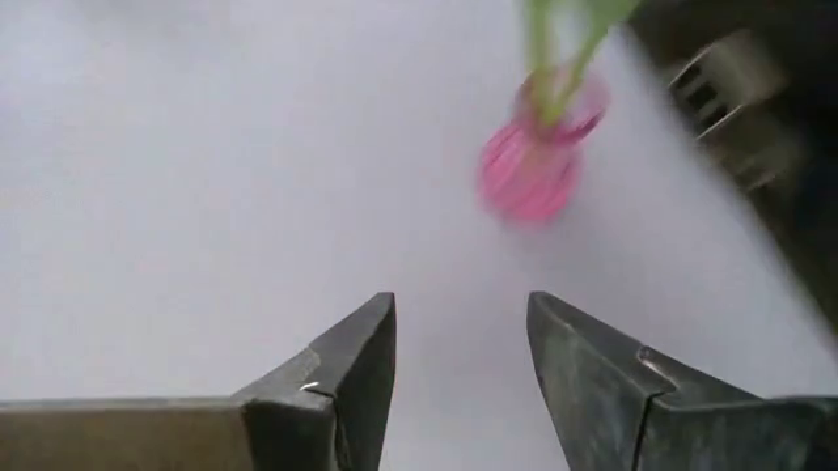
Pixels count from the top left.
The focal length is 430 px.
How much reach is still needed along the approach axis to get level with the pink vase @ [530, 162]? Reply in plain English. The forward offset of the pink vase @ [530, 162] from the gripper's fingertips along the approach axis is 108 millimeters.
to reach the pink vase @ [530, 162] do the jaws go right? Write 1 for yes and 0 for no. 1
